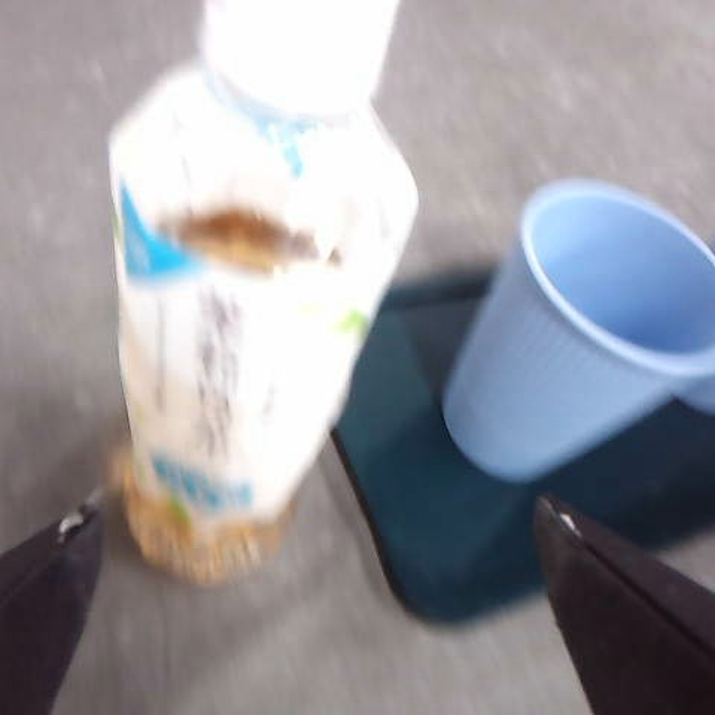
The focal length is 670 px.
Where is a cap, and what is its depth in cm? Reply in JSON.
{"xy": [301, 55], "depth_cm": 10.6}
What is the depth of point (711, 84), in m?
0.578
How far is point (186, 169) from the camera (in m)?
0.123
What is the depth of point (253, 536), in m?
0.232
